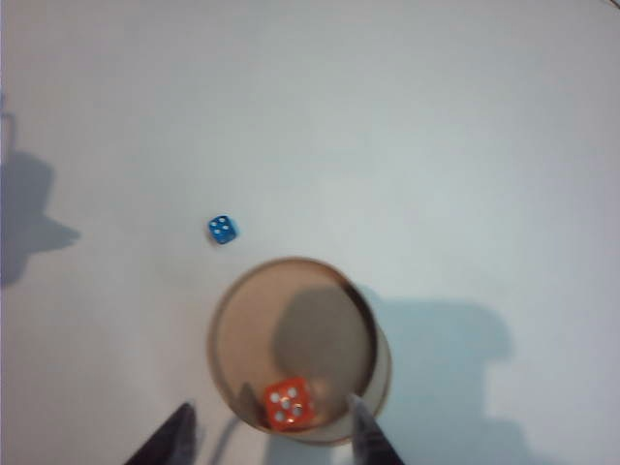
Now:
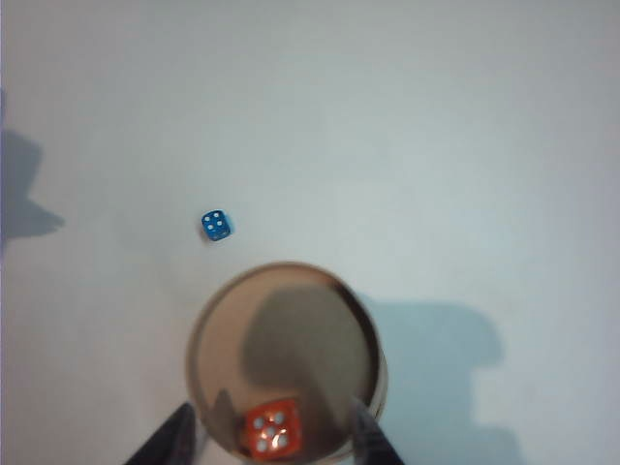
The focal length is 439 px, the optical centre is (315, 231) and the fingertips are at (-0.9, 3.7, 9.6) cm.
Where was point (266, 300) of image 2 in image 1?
[274, 291]
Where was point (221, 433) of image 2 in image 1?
[243, 410]
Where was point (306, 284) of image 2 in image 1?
[309, 276]
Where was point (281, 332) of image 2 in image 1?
[289, 319]
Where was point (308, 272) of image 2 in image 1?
[310, 266]
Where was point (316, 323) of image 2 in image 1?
[319, 309]
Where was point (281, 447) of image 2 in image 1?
[296, 417]
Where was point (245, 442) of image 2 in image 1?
[264, 416]
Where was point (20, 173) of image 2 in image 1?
[36, 192]
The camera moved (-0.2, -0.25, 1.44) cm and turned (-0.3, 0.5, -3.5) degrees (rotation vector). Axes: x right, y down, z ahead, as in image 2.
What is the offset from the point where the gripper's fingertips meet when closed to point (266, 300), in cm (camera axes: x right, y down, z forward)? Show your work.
In image 1: (274, 291)
Lens distortion: small
With the camera's turn undone = (274, 291) rotated by (0.3, -0.5, 3.5) degrees = (267, 286)
Parallax in y = 286 − 300 = -14 px
Pixels from centre = 286 − 231 = 55 px
Depth = (focal length × move down − pixels from centre × move ahead) / parallax = (439 × (-0.25) − 55 × 1.44) / (-14) = (-109.75 − 79.2) / (-14) = -188.95 / (-14) = 13.5 cm
Right of the camera = (x − centre x) × depth / focal length = (266 − 315) × 13.5 / 439 = -1.5 cm
Down from the camera = (y − centre y) × depth / focal length = (300 − 231) × 13.5 / 439 = 2.1 cm
Offset = (right, down, depth) − fingertips = (-1.5, 2.1, 13.5) − (-0.9, 3.7, 9.6) = (-0.6, -1.6, 3.9) cm
Would the fingertips close on that exact spot? no
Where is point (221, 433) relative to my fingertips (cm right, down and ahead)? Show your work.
In image 1: (243, 410)
Lens distortion: small
With the camera's turn undone = (243, 410) rotated by (0.3, -0.5, 3.5) degrees = (228, 403)
Parallax in y = 403 − 433 = -30 px
Pixels from centre = 403 − 231 = 172 px
Depth = (focal length × move down − pixels from centre × move ahead) / parallax = (439 × (-0.25) − 172 × 1.44) / (-30) = (-109.75 − 247.68) / (-30) = -357.43 / (-30) = 11.9 cm
Right of the camera = (x − centre x) × depth / focal length = (221 − 315) × 11.9 / 439 = -2.5 cm
Down from the camera = (y − centre y) × depth / focal length = (433 − 231) × 11.9 / 439 = 5.5 cm
Offset = (right, down, depth) − fingertips = (-2.5, 5.5, 11.9) − (-0.9, 3.7, 9.6) = (-1.6, 1.8, 2.3) cm
Would the fingertips close on that exact spot? no
